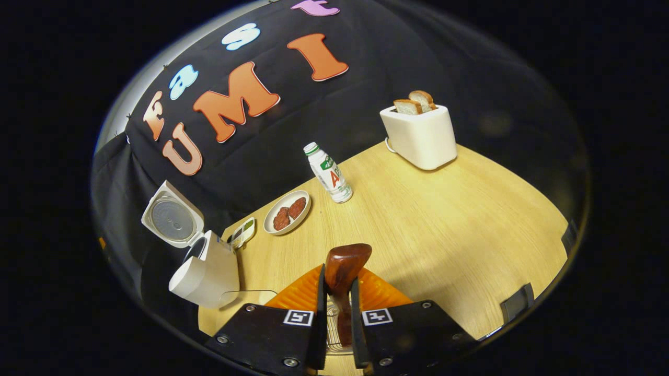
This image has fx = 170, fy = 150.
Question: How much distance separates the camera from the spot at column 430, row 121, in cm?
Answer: It's 28.0 centimeters away.

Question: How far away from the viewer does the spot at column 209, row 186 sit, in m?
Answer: Depth: 0.755 meters.

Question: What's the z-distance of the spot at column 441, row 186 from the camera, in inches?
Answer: Around 12.4 inches.

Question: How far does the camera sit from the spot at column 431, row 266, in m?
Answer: Roughly 0.203 meters from the viewpoint.

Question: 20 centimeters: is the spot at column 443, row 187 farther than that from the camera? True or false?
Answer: true

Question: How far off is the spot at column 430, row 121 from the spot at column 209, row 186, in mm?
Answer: Close to 1047 millimeters.

